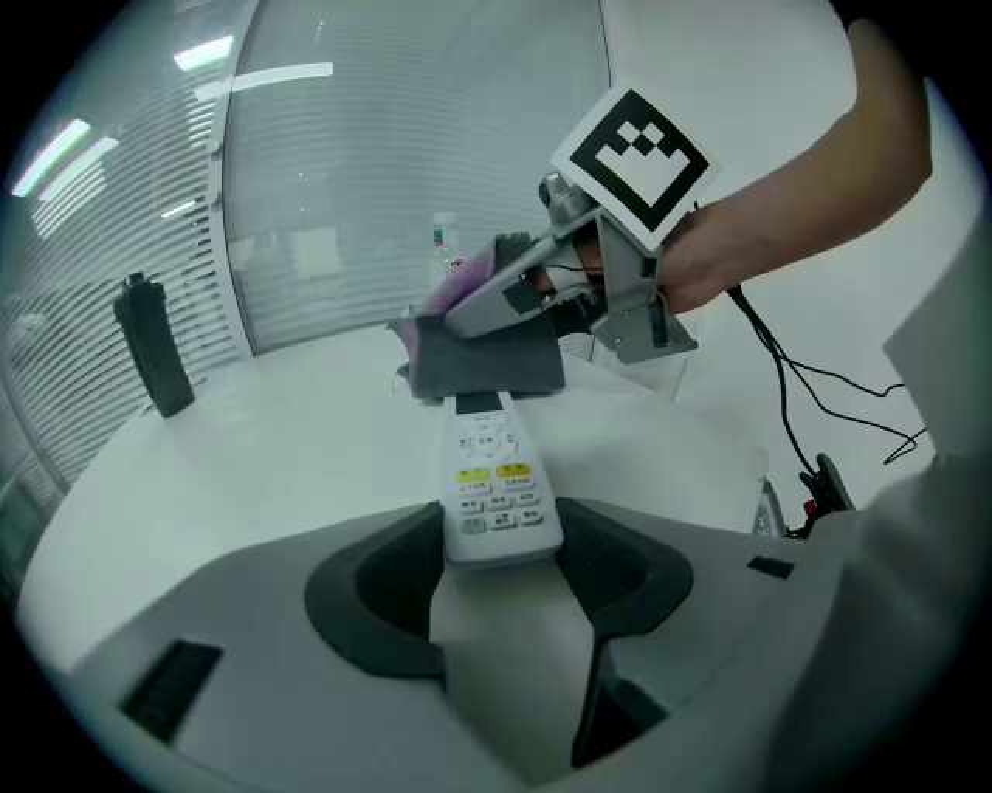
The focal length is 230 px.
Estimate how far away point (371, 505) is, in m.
0.112
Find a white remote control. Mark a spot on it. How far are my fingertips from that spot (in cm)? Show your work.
Where the fingertips would meet: pixel (514, 501), depth: about 11.0 cm
White remote control: pixel (501, 493), depth: about 9.5 cm
Forward = object depth - fingertip depth = 9.5 - 11.0 = -1.5 cm
Right of the fingertips: about -0.7 cm
Down from the fingertips: about -1.1 cm
Straight-line distance = sqrt(forward^2 + right^2 + down^2) = sqrt((-1.5)^2 + (-0.7)^2 + (-1.1)^2) = 2.0 cm
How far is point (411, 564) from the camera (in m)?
0.064
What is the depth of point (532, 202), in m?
0.544
